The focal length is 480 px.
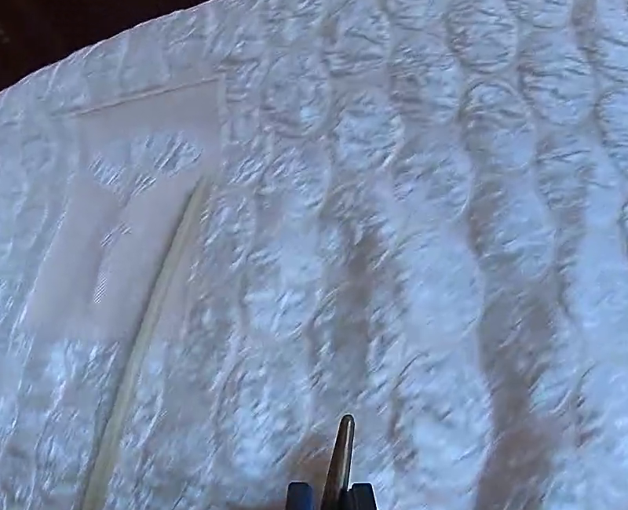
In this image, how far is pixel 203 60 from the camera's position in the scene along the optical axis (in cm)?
22.4

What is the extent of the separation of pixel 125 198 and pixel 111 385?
9.7cm

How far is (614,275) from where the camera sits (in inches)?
5.44

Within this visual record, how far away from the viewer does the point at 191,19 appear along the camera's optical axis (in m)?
0.228

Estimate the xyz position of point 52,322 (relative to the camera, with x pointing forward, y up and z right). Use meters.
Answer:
(0.198, -0.025, -0.119)

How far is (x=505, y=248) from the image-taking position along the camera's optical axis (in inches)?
6.09

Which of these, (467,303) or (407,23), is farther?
(407,23)

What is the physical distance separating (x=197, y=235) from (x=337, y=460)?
0.112 m

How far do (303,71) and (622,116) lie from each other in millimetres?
134

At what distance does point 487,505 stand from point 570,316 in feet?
0.209

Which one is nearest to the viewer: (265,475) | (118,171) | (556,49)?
(265,475)

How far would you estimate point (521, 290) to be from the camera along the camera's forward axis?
14.5 cm

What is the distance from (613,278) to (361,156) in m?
0.105

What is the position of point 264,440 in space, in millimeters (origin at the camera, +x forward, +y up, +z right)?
(139, -56, -15)

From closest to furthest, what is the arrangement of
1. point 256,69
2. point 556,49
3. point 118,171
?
point 556,49 → point 256,69 → point 118,171

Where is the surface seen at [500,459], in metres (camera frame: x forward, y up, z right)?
(0.116, -0.053, 0.051)

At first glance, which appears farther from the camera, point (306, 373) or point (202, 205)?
point (202, 205)

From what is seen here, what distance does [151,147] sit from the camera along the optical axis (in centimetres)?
23.2

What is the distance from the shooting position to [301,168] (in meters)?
0.199

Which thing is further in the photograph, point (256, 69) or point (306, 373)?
point (256, 69)

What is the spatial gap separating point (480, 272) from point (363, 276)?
40 millimetres

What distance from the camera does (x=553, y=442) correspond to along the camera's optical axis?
11.4cm

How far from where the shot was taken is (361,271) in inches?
6.52
